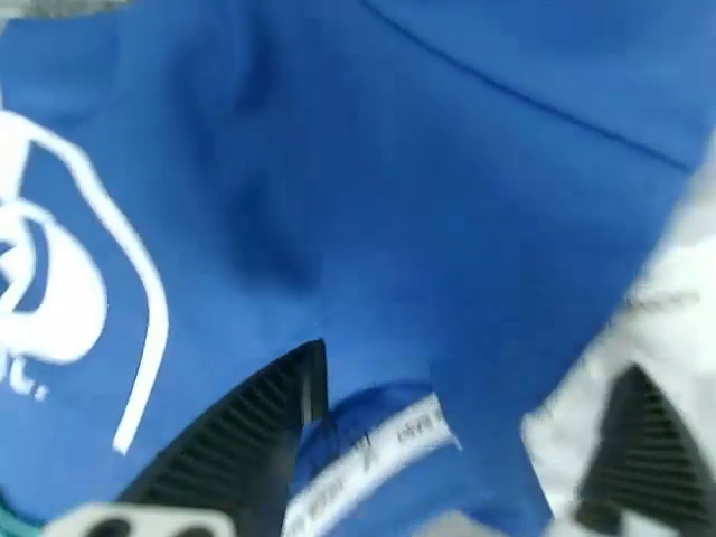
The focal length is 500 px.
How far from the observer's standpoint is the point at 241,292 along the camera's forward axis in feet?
0.573

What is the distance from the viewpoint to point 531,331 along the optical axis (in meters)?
0.165

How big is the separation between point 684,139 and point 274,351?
0.144m

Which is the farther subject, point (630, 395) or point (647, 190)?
point (647, 190)

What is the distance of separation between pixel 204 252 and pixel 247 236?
1.7 cm

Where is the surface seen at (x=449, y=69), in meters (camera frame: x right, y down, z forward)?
(0.027, -0.059, 0.148)

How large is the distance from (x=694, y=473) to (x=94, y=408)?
193mm

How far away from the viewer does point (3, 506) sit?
0.211 meters

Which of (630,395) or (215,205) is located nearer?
(630,395)

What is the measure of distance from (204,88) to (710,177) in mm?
154

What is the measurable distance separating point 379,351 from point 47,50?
0.145 meters

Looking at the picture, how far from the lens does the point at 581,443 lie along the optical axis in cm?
17.3

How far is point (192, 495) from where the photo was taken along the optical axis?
0.081m

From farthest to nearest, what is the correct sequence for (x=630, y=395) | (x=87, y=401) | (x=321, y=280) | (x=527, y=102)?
(x=87, y=401) → (x=321, y=280) → (x=527, y=102) → (x=630, y=395)

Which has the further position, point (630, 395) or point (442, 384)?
point (442, 384)

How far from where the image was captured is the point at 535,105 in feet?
0.486

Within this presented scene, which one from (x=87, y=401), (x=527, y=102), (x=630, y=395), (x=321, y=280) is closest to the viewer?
(x=630, y=395)

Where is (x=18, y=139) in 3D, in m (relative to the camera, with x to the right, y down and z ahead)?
(-0.113, -0.044, 0.170)

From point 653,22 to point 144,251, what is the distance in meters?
0.171

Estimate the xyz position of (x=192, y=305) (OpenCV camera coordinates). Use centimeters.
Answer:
(-5.8, 1.3, 17.9)

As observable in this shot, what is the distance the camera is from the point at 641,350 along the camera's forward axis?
0.163 meters

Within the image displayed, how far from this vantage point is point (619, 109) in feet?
0.478

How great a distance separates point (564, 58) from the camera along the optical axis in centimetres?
14.4
